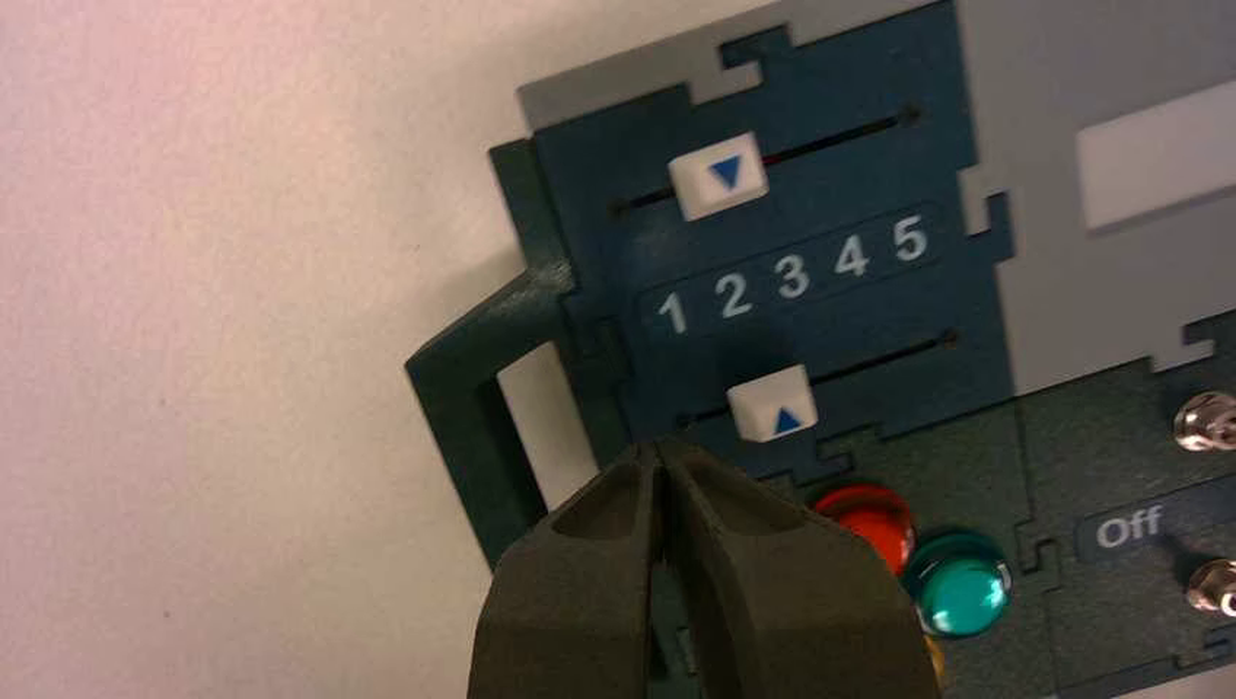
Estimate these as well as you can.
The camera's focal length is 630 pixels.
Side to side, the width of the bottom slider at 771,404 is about 0.02 m.
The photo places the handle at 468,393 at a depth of 0.15 m.
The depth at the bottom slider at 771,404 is 0.15 m.
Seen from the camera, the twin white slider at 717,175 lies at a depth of 0.13 m.
